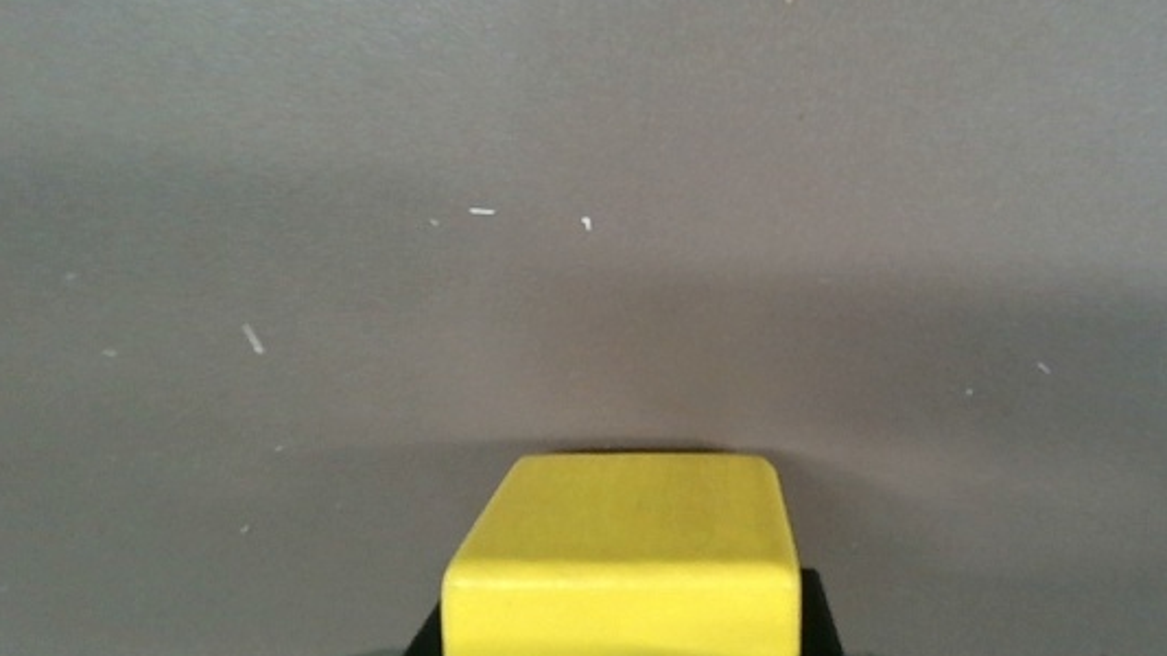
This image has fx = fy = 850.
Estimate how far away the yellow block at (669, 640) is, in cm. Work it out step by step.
Real size ≈ 5.1 cm
Edges: (444, 640), (798, 640)
Size in the image = 798 - 444 = 354 px
Distance from the camera = focal length × real size / size in the image = 850 × 5.1 / 354 = 12.2 cm
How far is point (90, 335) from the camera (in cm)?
17.1
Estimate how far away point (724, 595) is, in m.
0.120
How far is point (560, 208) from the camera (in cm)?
16.4
